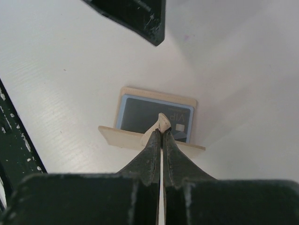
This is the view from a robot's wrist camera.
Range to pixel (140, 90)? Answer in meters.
0.282 meters
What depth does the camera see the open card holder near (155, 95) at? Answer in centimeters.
28.1 centimeters
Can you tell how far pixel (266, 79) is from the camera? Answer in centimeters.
27.7 centimeters
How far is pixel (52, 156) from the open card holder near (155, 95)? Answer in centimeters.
15.9 centimeters
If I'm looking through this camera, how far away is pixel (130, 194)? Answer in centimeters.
3.2 centimeters
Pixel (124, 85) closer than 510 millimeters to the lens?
yes
